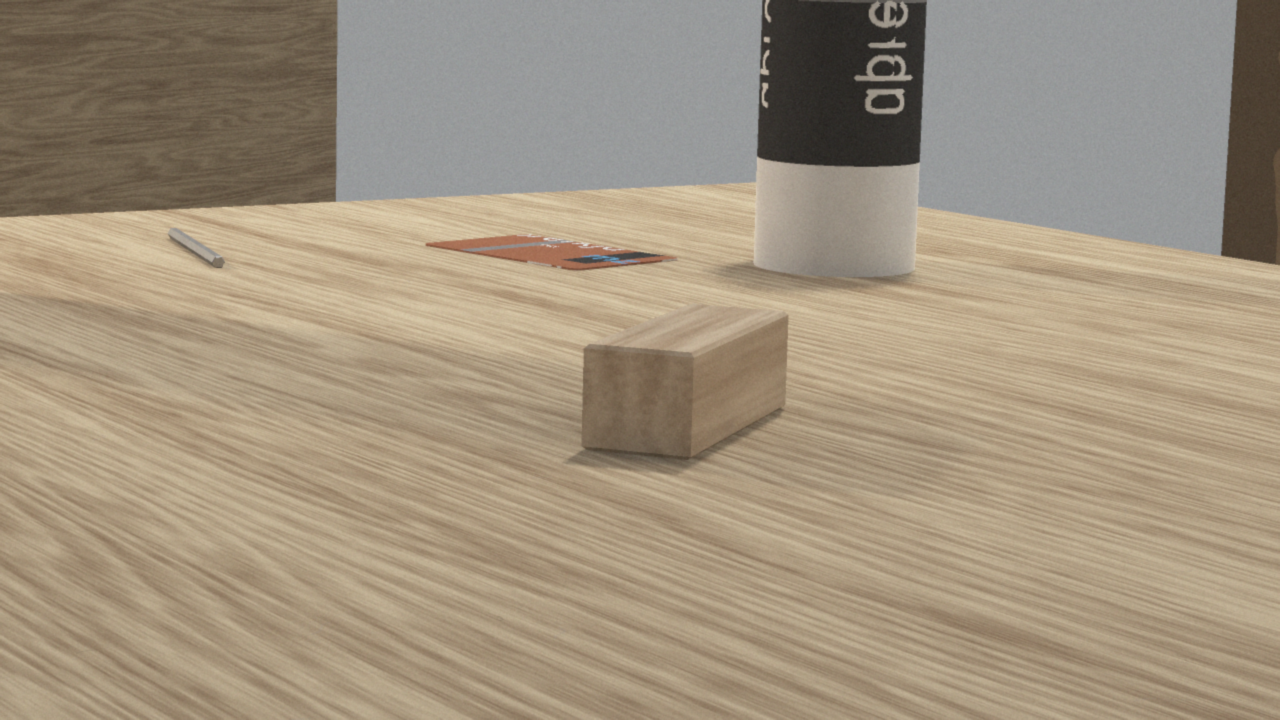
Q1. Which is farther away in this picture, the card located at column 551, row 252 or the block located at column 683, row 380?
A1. the card

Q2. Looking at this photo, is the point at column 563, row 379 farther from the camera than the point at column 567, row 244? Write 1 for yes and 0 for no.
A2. 0

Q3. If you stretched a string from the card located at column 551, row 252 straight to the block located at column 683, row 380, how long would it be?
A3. 37.9 centimeters

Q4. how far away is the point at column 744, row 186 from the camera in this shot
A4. 129.3 centimeters

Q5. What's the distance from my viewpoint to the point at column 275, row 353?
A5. 79.4 centimeters

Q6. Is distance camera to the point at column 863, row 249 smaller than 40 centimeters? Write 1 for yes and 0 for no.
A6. 0

